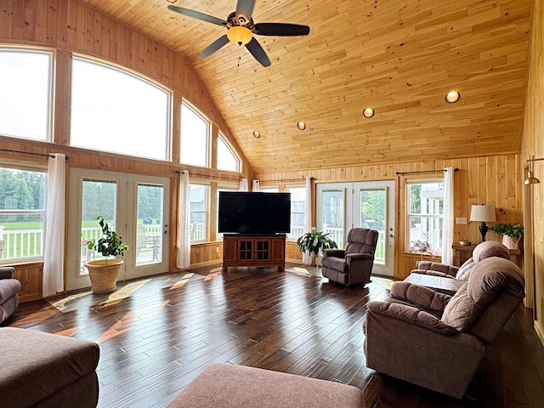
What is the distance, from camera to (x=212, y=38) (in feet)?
17.2

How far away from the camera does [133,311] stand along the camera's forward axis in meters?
3.85

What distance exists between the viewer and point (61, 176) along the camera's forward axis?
4.50 meters

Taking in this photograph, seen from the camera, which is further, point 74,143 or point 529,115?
point 74,143

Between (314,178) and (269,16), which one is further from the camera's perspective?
(314,178)

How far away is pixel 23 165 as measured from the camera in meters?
4.29

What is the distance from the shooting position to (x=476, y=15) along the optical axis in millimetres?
3463

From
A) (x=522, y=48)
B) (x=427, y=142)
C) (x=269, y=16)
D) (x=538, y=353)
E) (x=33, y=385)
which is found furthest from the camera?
(x=427, y=142)

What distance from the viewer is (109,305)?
4.07 meters

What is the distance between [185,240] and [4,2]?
4698 mm

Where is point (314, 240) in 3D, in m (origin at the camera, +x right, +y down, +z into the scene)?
(1.00, 0.87, 6.61)

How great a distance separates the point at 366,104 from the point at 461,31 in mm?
1657

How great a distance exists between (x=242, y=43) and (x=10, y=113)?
3839 mm

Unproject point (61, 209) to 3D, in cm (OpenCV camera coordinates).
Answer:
(-335, 9, 450)

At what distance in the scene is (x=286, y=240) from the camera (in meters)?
7.66

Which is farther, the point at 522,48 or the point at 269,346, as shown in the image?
the point at 522,48

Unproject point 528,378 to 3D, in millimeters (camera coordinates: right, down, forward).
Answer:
(2194, 1495, 2420)

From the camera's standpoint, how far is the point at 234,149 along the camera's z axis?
761 cm

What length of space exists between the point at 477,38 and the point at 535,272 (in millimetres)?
3028

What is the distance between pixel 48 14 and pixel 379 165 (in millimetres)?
6497

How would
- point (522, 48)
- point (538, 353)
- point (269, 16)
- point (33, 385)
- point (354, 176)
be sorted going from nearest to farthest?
point (33, 385) → point (538, 353) → point (522, 48) → point (269, 16) → point (354, 176)

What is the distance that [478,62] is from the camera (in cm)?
389

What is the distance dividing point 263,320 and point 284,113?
165 inches
